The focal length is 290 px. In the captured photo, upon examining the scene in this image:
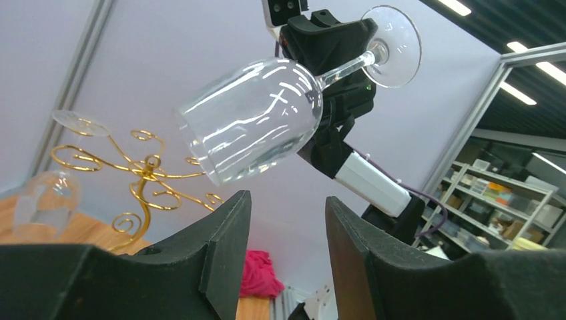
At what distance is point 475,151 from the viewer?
4.911 meters

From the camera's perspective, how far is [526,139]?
14.206ft

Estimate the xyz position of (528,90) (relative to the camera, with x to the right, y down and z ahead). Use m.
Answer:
(2.857, -0.865, 3.386)

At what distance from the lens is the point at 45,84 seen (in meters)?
0.683

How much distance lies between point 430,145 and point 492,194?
4.334m

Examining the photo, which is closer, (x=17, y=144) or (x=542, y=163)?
(x=17, y=144)

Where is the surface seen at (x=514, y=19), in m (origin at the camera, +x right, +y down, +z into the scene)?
(1.856, -1.174, 2.330)

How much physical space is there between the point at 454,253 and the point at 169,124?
4.695 m

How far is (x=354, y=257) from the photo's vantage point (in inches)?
3.21

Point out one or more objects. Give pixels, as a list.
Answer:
- gold wire rack (148, 175)
- bowl (250, 130)

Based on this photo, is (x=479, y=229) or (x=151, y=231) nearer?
(x=151, y=231)

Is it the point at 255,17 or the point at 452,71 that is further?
the point at 452,71

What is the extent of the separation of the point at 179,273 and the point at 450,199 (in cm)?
562.4

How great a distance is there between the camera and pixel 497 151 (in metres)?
4.596

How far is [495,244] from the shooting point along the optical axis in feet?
12.738

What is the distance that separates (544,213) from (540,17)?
269.0 centimetres

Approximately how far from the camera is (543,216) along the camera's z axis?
368.4 cm

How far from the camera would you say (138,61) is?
75.1cm
